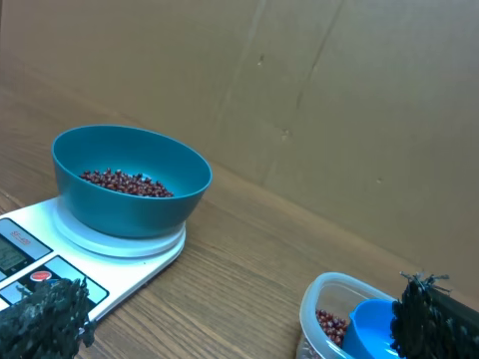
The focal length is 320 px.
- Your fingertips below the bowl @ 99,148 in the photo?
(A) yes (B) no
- A
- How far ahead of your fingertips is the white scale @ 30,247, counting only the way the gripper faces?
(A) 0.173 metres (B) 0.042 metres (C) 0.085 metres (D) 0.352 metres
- A
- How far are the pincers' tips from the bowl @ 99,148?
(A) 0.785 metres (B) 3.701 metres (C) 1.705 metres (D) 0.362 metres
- D
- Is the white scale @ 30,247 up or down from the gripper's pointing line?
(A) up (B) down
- B
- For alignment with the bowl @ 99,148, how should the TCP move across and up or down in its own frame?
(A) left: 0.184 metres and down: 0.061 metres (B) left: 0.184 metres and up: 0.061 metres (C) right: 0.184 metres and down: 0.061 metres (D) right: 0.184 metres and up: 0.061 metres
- A
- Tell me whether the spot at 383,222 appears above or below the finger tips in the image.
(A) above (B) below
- A
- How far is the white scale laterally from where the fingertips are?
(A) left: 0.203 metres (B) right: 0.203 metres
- A
